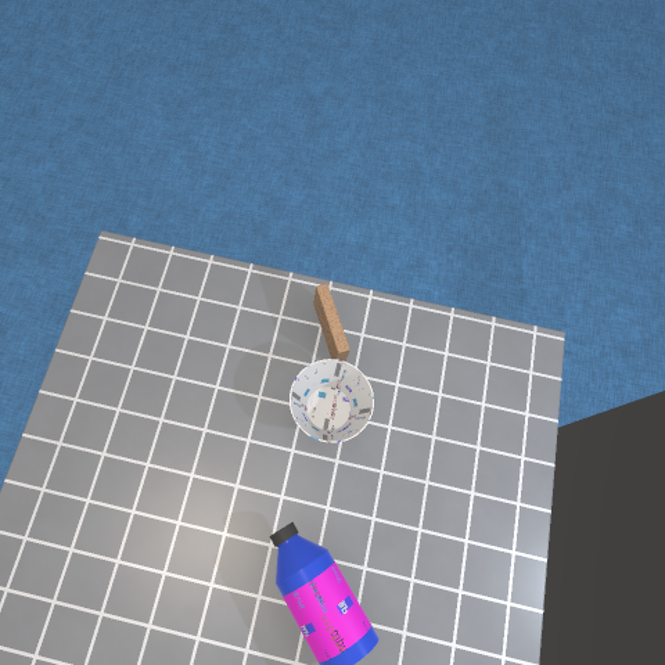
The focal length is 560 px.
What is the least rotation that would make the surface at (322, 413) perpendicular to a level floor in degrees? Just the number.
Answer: 90
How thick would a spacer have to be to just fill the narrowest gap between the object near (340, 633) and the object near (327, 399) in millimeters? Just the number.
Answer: 92
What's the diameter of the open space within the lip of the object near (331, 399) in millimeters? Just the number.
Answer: 94
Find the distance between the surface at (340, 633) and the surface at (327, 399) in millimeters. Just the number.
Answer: 256
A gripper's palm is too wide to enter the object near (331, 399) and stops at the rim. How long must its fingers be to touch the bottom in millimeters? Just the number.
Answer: 50
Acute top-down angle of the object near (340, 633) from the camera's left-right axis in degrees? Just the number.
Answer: 58
